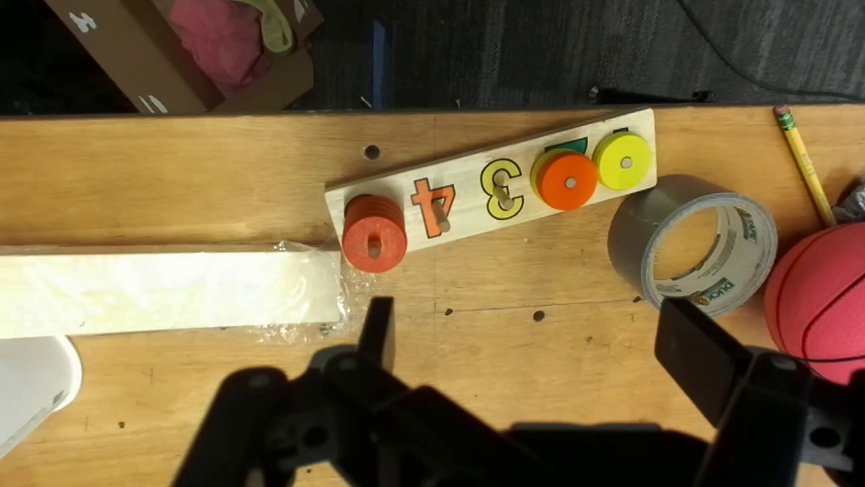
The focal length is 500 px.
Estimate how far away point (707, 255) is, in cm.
37.3
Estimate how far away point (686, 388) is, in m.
0.145
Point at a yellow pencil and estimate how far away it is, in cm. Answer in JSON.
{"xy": [782, 110], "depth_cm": 33.5}
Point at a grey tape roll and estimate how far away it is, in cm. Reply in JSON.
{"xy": [722, 281], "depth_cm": 33.9}
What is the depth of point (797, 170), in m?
0.358
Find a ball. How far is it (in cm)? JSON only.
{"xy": [815, 285], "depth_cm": 32.1}
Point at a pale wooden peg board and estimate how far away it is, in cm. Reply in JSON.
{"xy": [457, 170], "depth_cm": 31.0}
